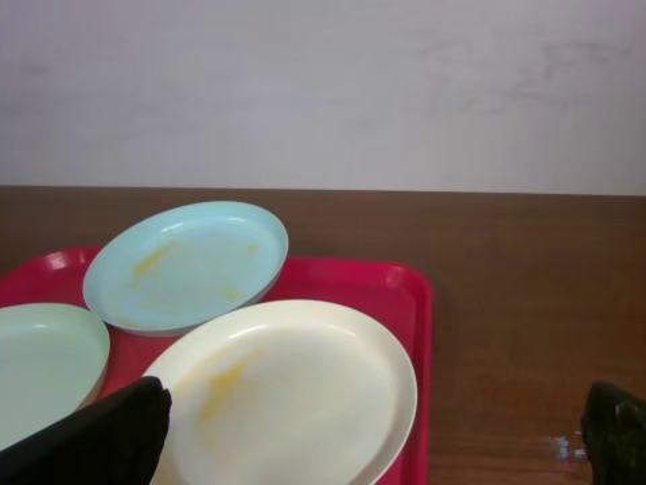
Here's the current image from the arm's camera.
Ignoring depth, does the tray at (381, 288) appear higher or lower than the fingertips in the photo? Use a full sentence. In the photo, the tray at (381, 288) appears higher than the fingertips.
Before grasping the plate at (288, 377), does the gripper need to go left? yes
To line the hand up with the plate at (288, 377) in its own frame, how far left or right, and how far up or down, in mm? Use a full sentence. The alignment correction needed for the plate at (288, 377) in the gripper frame is 63 millimetres to the left and 154 millimetres down.
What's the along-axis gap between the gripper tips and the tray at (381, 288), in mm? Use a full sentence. In the pointing direction, the distance still to close between the jaws and the tray at (381, 288) is 291 millimetres.
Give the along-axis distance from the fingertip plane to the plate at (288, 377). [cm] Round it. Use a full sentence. The approach depth from the fingertips to the plate at (288, 377) is about 18 centimetres.
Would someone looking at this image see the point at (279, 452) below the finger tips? Yes.
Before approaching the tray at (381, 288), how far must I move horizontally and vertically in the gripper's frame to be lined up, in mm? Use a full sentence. The in-plane displacement from the gripper axis to the tray at (381, 288) amounts to 6 millimetres to the right and 145 millimetres down.
